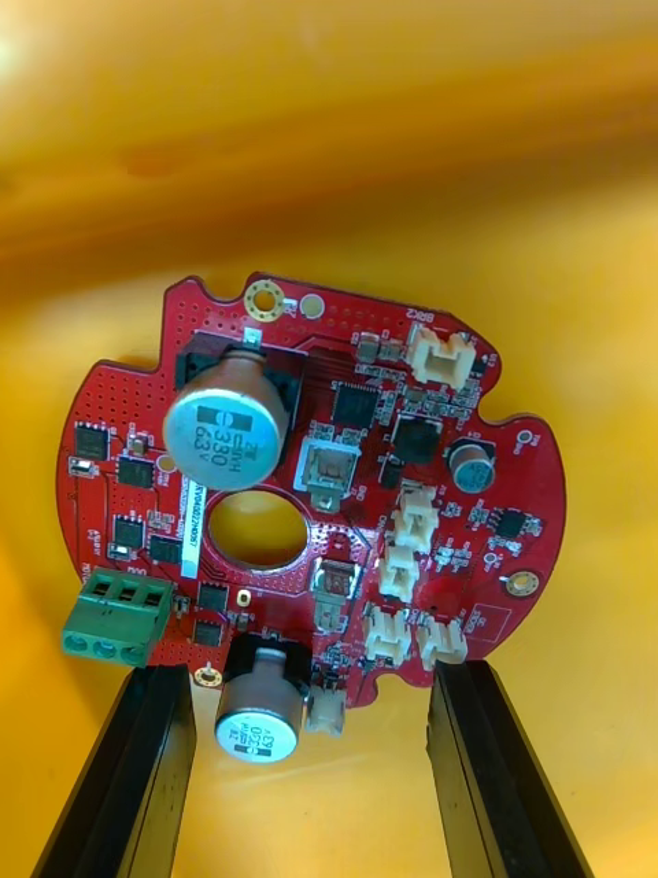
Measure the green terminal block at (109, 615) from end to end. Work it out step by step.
Real size ≈ 1.7 cm
Edges: (74, 607), (163, 628)
Size in the image = √((163 − 74)² + (628 − 607)²) = 91 px
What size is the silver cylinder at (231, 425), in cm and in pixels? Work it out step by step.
Real size ≈ 1.8 cm
Edges: (177, 464), (277, 394)
Size in the image = √((277 − 177)² + (464 − 394)²) = 122 px
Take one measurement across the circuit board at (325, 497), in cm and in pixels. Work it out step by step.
Real size ≈ 9.1 cm
Edges: (62, 442), (558, 547)
Size in the image = √((558 − 62)² + (547 − 442)²) = 507 px
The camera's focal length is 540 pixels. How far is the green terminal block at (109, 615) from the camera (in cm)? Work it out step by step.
Depth = focal length × real size / size in the image = 540 × 1.7 / 91 = 10.1 cm
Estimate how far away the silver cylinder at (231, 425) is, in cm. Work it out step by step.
Depth = focal length × real size / size in the image = 540 × 1.8 / 122 = 8.0 cm
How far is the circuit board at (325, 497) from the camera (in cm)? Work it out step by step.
Depth = focal length × real size / size in the image = 540 × 9.1 / 507 = 9.7 cm
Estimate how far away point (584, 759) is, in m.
0.147
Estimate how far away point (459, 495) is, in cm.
9.3
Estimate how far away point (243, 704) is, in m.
0.098
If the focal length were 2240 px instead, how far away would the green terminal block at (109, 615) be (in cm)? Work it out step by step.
Depth = focal length × real size / size in the image = 2240 × 1.7 / 91 = 41.8 cm
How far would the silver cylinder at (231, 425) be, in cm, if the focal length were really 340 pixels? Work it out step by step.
Depth = focal length × real size / size in the image = 340 × 1.8 / 122 = 5.0 cm
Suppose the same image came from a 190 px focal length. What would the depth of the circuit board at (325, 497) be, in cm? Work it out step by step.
Depth = focal length × real size / size in the image = 190 × 9.1 / 507 = 3.4 cm
